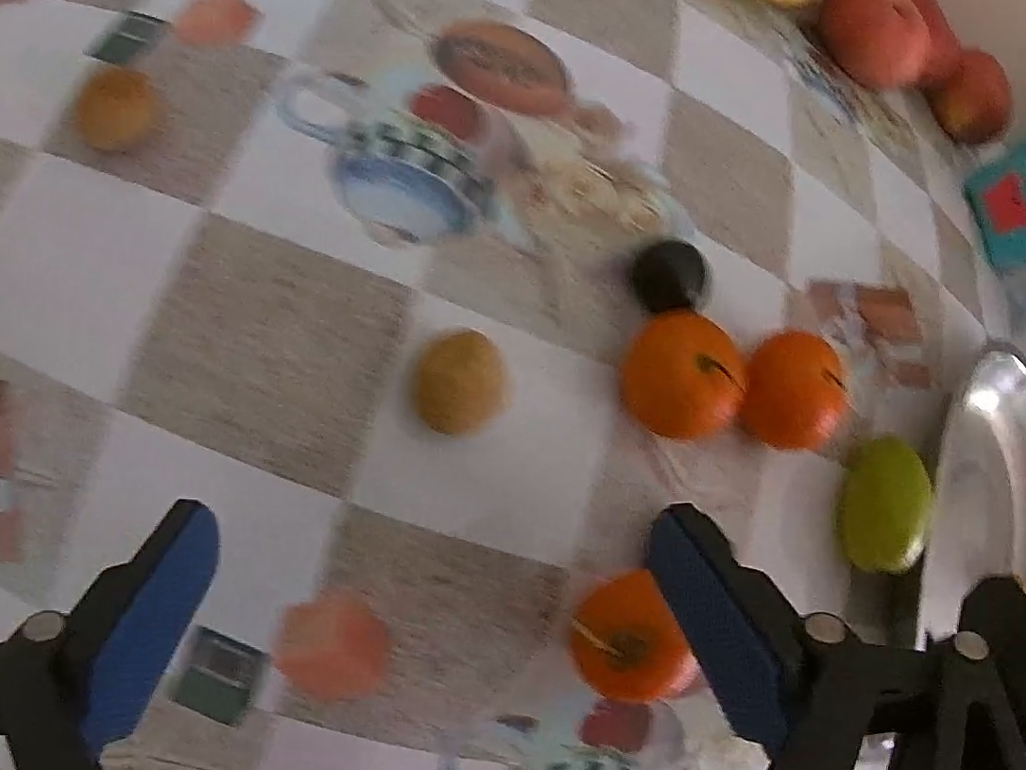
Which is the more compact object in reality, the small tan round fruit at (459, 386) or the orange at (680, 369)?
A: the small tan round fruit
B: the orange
A

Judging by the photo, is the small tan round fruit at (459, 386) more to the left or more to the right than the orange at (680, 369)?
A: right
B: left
B

